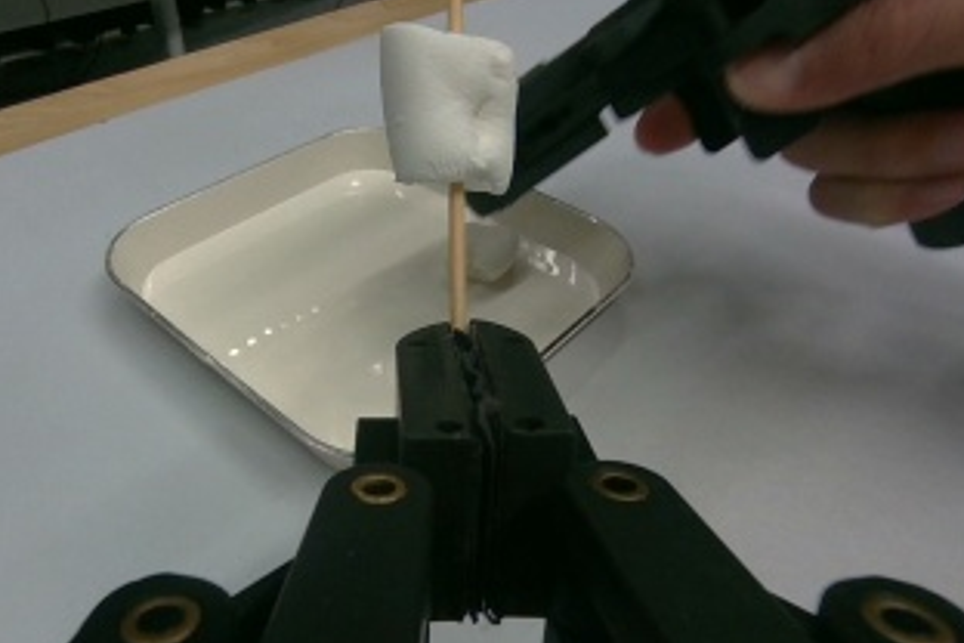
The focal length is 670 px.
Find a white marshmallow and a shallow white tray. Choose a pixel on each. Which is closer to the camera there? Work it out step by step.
White marshmallow: pixel (446, 72), depth ≈ 11.3 cm
Shallow white tray: pixel (282, 267), depth ≈ 26.0 cm
Comparison: 11.3 < 26.0
Closer: white marshmallow
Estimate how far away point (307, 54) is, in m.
0.457
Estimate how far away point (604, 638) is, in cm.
6.7
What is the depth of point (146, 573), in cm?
17.1
